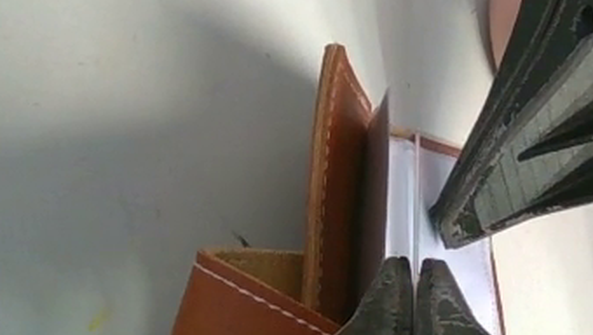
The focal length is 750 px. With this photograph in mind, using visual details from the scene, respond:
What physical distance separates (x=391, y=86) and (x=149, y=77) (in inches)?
3.88

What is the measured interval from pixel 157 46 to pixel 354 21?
7.9cm

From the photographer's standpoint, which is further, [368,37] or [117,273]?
[368,37]

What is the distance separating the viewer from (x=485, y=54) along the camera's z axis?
301mm

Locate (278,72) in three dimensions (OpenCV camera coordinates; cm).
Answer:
(-0.4, -2.4, 19.1)

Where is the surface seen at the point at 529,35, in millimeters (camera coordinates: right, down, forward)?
(68, -39, 211)

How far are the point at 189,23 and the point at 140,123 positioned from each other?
2.7 cm

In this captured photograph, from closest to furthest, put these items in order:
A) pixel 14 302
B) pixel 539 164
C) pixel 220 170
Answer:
1. pixel 14 302
2. pixel 220 170
3. pixel 539 164

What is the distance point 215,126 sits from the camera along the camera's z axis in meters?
0.171

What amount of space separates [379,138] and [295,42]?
48 mm

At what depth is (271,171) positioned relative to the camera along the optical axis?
18.4 cm

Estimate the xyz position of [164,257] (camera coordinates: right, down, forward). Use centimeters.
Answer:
(-2.5, 1.8, 15.5)

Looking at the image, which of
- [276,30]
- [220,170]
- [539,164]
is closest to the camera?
[220,170]

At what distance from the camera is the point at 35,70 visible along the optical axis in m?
0.137

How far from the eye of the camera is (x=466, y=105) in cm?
28.1

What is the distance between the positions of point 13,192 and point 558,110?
0.145m

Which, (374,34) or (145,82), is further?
(374,34)

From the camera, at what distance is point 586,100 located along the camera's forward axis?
0.209 metres

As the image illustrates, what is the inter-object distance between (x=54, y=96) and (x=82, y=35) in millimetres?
13

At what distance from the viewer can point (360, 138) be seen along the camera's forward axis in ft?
0.538

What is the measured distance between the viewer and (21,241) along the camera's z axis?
0.132 meters

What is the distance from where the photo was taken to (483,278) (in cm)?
26.4

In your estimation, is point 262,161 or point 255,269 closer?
point 255,269
